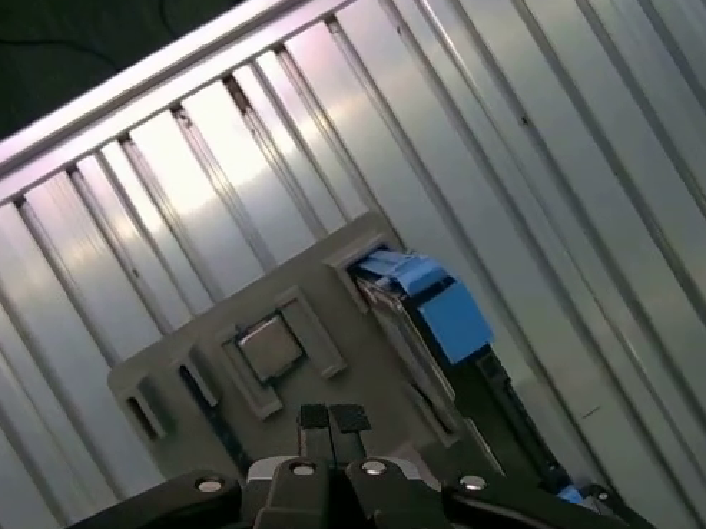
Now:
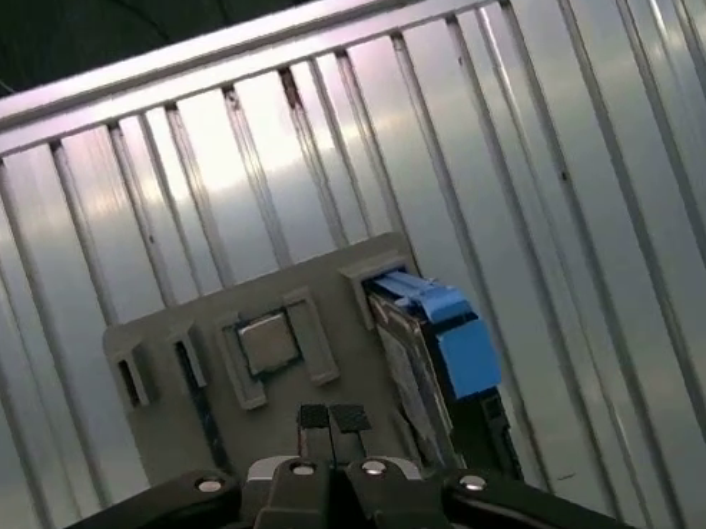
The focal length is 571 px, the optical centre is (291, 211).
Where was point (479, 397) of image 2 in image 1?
[473, 359]
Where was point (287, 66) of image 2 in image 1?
[229, 73]
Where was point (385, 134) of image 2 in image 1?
[341, 118]
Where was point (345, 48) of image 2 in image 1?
[283, 42]
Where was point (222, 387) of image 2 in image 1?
[236, 402]
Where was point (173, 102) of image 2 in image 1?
[126, 133]
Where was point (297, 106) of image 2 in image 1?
[248, 110]
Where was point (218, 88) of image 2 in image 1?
[166, 109]
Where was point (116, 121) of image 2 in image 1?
[74, 164]
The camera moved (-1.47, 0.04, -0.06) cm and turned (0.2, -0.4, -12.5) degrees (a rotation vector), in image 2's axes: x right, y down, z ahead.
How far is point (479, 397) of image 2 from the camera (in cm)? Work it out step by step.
Match in image 1: (473, 359)
Lens distortion: small
Corrected for the turn = (473, 359) rotated by (-0.2, 0.4, 12.5) degrees = (441, 398)
Disparity in x = 441 - 479 = -38 px
Pixels from centre = 441 - 291 = 150 px
Depth = (focal length * move right - pixels from centre * move ahead) / disparity = (571 * (-1.47) - 150 * (-0.06)) / (-38) = (-839.37 - (-9)) / (-38) = -830.37 / (-38) = 21.9 cm
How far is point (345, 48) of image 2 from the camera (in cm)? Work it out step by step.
Match in image 1: (283, 42)
Lens distortion: small
Corrected for the turn = (283, 42) rotated by (-0.2, 0.4, 12.5) degrees = (323, 47)
Disparity in x = 323 - 345 = -22 px
Pixels from centre = 323 - 291 = 32 px
Depth = (focal length * move right - pixels from centre * move ahead) / disparity = (571 * (-1.47) - 32 * (-0.06)) / (-22) = (-839.37 - (-1.92)) / (-22) = -837.45 / (-22) = 38.1 cm
